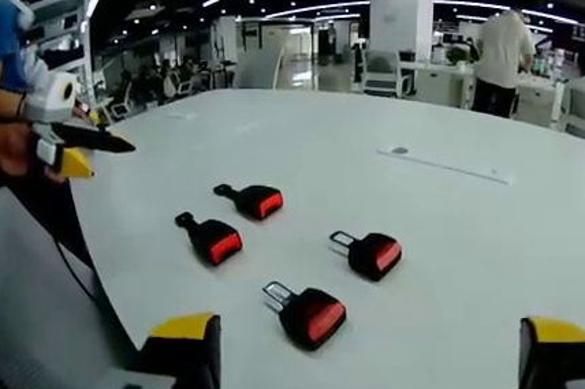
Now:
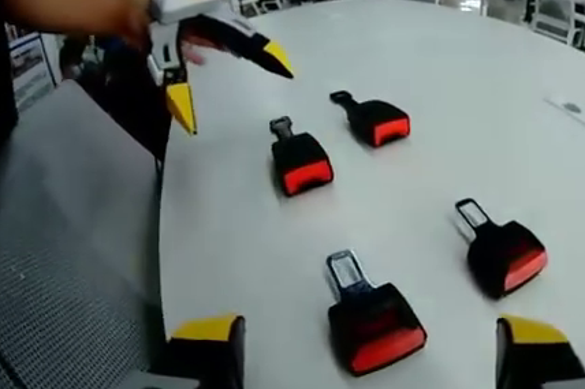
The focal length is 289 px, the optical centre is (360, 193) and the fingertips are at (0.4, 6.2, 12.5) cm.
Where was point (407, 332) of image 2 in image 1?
[334, 306]
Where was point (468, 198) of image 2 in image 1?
[337, 231]
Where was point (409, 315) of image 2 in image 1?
[330, 298]
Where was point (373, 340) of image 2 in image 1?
[315, 315]
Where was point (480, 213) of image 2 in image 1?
[347, 237]
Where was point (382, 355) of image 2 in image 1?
[324, 323]
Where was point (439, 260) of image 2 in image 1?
[332, 271]
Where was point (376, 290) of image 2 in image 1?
[302, 293]
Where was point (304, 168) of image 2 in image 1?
[222, 241]
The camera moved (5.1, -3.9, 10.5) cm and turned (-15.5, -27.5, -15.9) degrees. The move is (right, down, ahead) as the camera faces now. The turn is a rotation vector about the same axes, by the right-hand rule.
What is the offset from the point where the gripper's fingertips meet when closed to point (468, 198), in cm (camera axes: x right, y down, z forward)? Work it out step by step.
Same point in image 1: (337, 231)
Lens distortion: small
Without the rotation = (337, 231) rotated by (15.5, 27.5, 15.9) degrees = (482, 164)
Parallax in y = 164 - 198 = -34 px
Pixels from centre = 164 - 193 = -29 px
Depth = (focal length * move down - pixels from centre * move ahead) / parallax = (289 * (-3.9) - (-29) * 10.5) / (-34) = (-1127.1 - (-304.5)) / (-34) = -822.6 / (-34) = 24.2 cm
Right of the camera: about 9.5 cm
Down from the camera: about 0.4 cm
Offset = (right, down, depth) - fingertips = (9.5, 0.4, 24.2) - (0.4, 6.2, 12.5) = (9.1, -5.8, 11.7) cm
Would closing now pinch that exact spot? no
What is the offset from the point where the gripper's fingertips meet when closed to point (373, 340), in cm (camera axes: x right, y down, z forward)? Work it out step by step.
Same point in image 1: (315, 315)
Lens distortion: noticeable, but triangulation still works here
Without the rotation = (315, 315) rotated by (15.5, 27.5, 15.9) degrees = (434, 235)
Parallax in y = 235 - 340 = -105 px
Pixels from centre = 235 - 193 = 42 px
Depth = (focal length * move down - pixels from centre * move ahead) / parallax = (289 * (-3.9) - 42 * 10.5) / (-105) = (-1127.1 - 441) / (-105) = -1568.1 / (-105) = 14.9 cm
Right of the camera: about 0.7 cm
Down from the camera: about 8.3 cm
Offset = (right, down, depth) - fingertips = (0.7, 8.3, 14.9) - (0.4, 6.2, 12.5) = (0.3, 2.1, 2.4) cm
Would closing now pinch that exact spot? no
